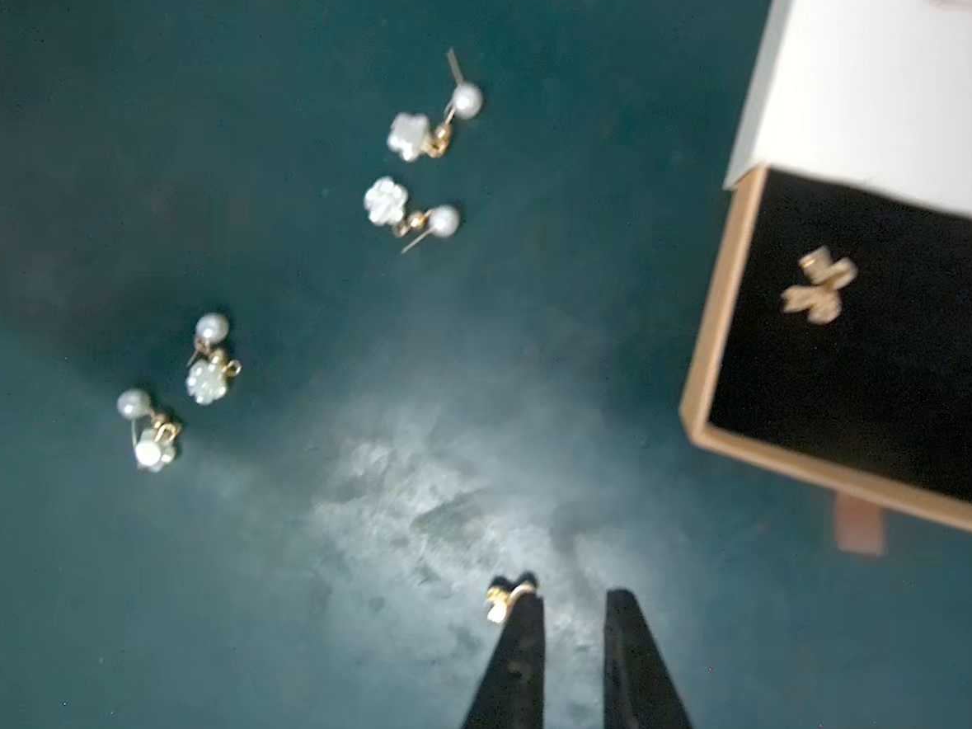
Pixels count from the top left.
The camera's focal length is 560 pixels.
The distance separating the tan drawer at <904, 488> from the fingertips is 9 cm.
